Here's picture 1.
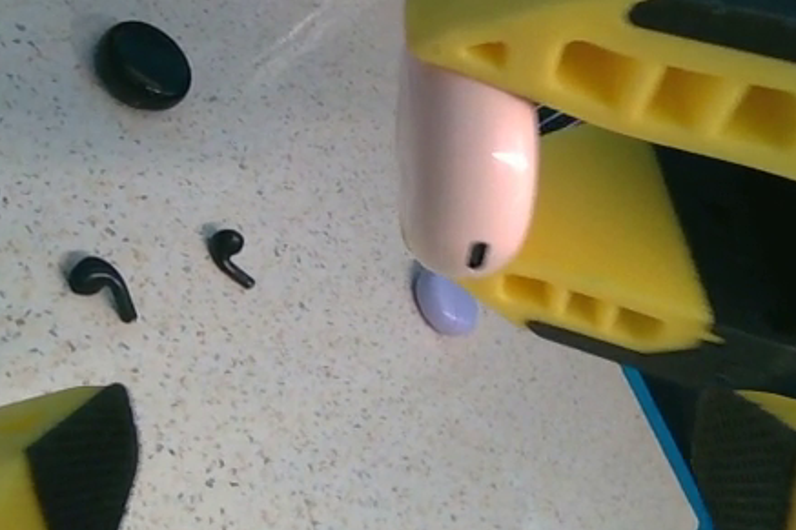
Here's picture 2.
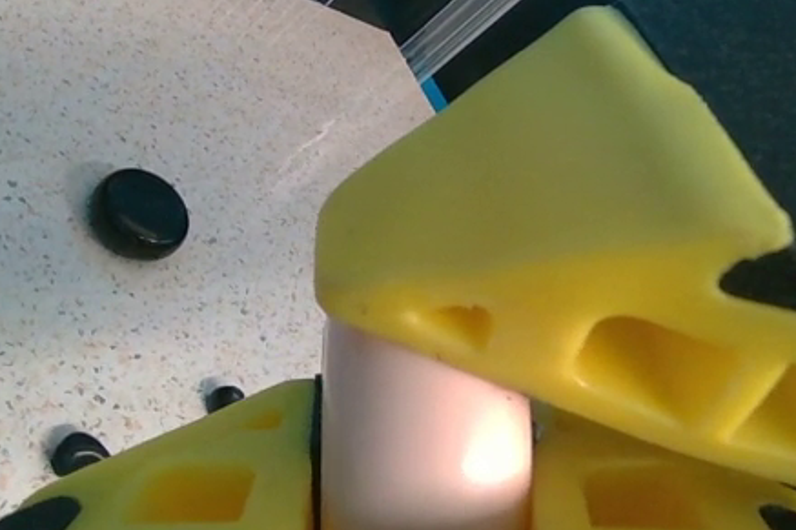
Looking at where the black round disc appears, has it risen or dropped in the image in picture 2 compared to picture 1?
dropped

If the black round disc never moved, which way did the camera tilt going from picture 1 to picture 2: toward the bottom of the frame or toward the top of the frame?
toward the top of the frame

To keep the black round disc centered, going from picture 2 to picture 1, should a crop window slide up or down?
up

